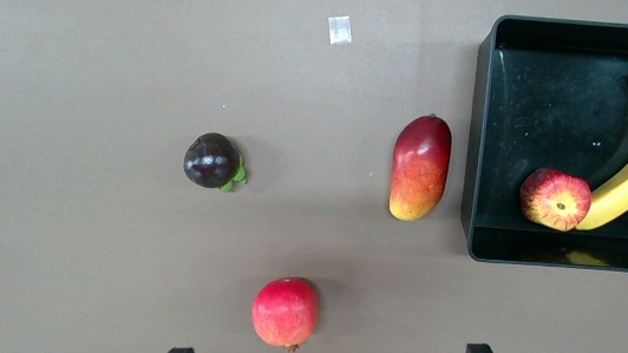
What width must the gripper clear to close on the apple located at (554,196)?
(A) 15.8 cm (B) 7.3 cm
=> B
